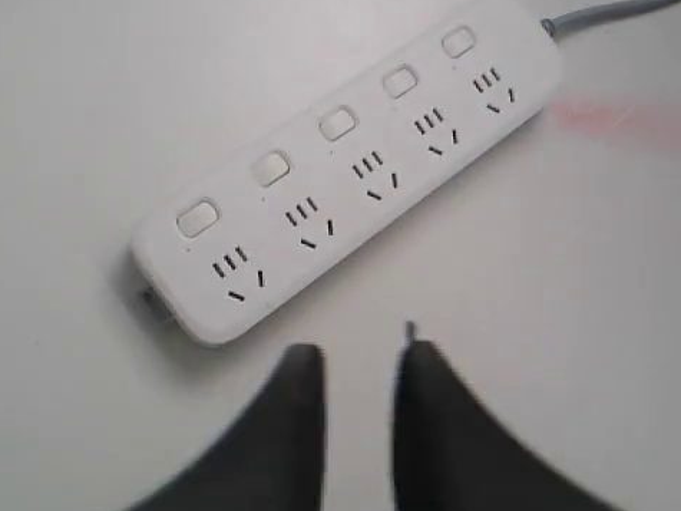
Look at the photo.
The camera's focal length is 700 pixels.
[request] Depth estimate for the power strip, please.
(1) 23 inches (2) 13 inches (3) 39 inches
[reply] (2) 13 inches
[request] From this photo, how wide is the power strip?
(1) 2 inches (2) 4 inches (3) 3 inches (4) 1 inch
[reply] (3) 3 inches
